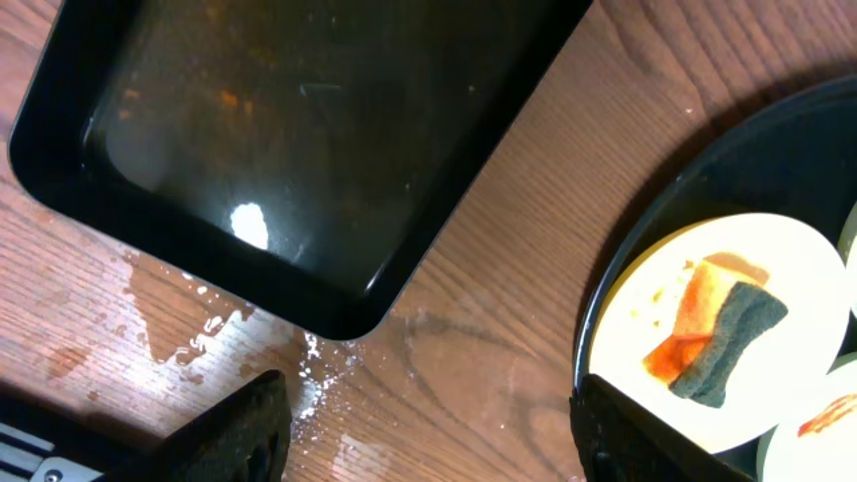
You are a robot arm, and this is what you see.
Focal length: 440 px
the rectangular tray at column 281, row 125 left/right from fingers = left by 0.080 m
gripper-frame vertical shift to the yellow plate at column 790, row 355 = down by 0.139 m
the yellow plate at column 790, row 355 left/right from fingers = right by 0.261 m
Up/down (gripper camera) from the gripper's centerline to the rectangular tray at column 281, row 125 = up
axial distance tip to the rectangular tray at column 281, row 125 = 0.166 m
